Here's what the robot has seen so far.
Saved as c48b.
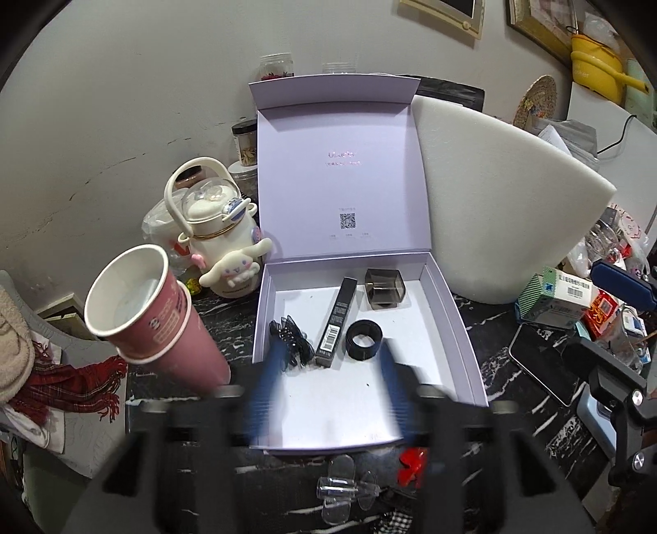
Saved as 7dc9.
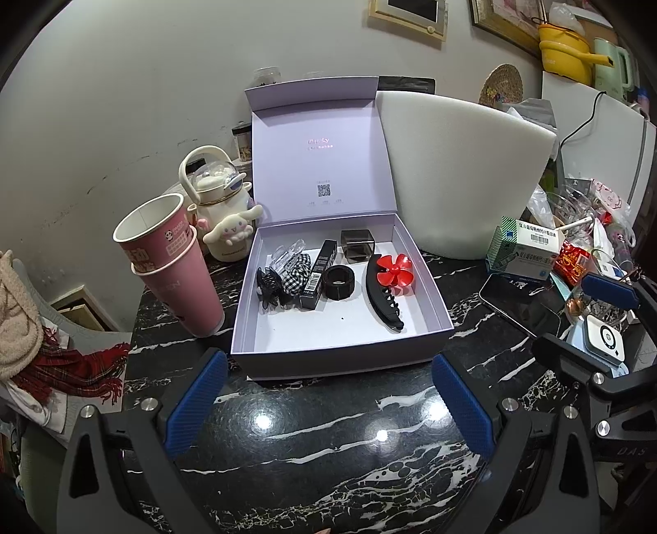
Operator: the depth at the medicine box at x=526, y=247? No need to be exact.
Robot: 29 cm.
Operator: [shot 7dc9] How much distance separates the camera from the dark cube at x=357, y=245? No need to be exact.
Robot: 37 cm, roughly.
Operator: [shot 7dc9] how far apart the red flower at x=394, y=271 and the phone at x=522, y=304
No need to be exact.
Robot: It comes to 21 cm.
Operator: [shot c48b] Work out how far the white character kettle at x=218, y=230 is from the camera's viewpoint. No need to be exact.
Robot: It's roughly 26 cm from the lens.
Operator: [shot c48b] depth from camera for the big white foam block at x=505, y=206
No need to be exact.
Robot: The depth is 23 cm.
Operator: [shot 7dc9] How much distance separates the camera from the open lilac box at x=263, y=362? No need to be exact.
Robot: It's about 23 cm away.
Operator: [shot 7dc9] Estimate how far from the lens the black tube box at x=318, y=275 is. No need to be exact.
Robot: Depth: 33 cm.
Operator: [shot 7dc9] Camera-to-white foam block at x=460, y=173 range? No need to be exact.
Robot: Its depth is about 29 cm.
